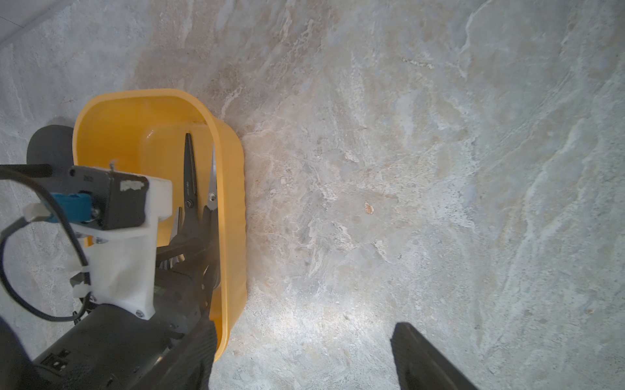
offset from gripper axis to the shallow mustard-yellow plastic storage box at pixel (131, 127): Left 19.9 cm, up 5.1 cm.
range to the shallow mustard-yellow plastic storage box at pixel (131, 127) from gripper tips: 28.6 cm.
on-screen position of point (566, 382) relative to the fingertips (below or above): Below.
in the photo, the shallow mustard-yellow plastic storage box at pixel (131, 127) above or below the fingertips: Above.
